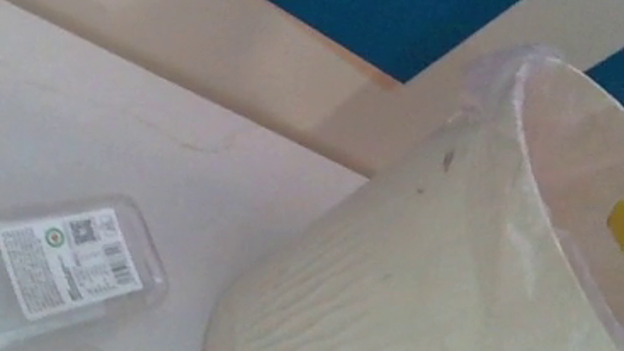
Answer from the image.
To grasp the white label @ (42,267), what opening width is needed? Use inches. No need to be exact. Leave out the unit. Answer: 2
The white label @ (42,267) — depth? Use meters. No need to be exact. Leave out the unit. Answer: 0.41
